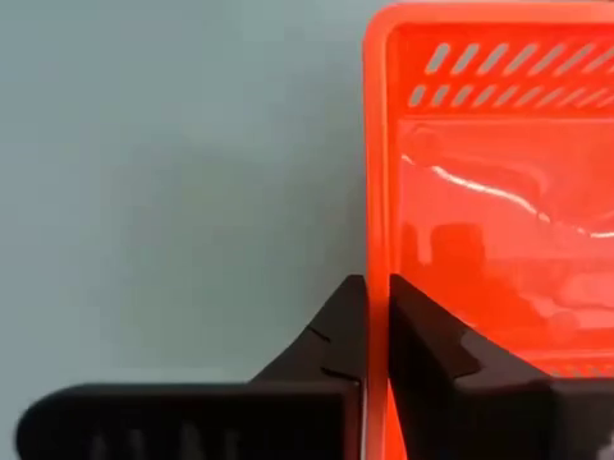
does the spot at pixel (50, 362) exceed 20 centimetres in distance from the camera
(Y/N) N
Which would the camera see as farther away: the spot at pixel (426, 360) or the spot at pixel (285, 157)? the spot at pixel (285, 157)
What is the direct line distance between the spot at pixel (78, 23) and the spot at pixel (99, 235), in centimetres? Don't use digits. seven centimetres
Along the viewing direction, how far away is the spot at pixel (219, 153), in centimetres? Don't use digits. fifteen centimetres
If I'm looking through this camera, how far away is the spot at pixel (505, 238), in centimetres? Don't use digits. fourteen centimetres
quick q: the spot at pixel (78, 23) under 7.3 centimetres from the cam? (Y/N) N
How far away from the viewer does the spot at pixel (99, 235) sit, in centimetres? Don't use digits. fifteen centimetres
